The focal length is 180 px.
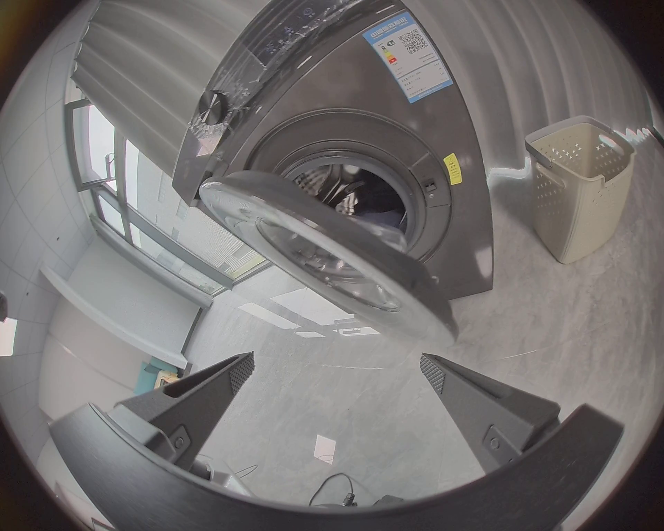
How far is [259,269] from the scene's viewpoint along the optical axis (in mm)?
2026

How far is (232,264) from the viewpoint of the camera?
2.123 metres

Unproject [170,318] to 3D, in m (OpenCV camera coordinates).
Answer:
(-2.803, 0.927, 2.366)

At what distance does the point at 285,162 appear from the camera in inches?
11.30

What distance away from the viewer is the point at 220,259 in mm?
2063

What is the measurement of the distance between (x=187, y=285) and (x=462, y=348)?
3.743m

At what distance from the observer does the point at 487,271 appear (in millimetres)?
392

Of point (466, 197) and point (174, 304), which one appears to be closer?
point (466, 197)

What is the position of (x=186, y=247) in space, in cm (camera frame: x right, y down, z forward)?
(-190.8, -23.2, 193.9)

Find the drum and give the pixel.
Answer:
(359,193)

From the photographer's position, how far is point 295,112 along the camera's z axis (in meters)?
0.207

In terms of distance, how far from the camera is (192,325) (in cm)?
266.5

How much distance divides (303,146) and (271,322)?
1.238 metres

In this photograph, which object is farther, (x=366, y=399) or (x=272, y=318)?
(x=272, y=318)

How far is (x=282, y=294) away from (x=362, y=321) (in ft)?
2.660

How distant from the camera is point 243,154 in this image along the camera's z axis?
0.270 metres

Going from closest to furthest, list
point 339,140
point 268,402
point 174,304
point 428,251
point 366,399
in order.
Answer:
point 339,140
point 428,251
point 366,399
point 268,402
point 174,304

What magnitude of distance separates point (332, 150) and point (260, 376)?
1.238 meters
